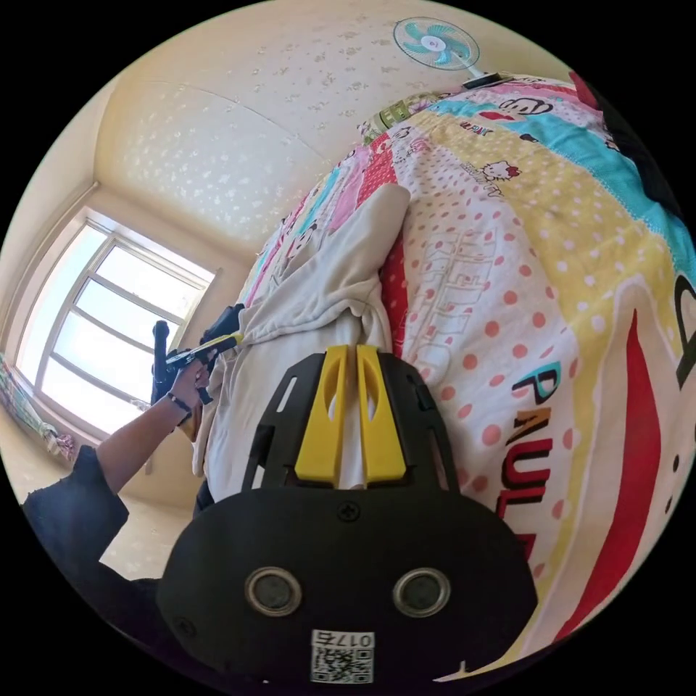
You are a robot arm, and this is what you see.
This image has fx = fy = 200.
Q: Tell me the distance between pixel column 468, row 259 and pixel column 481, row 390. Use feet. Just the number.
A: 0.3
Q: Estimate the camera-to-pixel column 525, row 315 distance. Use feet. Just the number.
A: 0.3
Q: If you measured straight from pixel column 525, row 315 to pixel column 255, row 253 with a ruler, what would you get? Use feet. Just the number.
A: 7.4
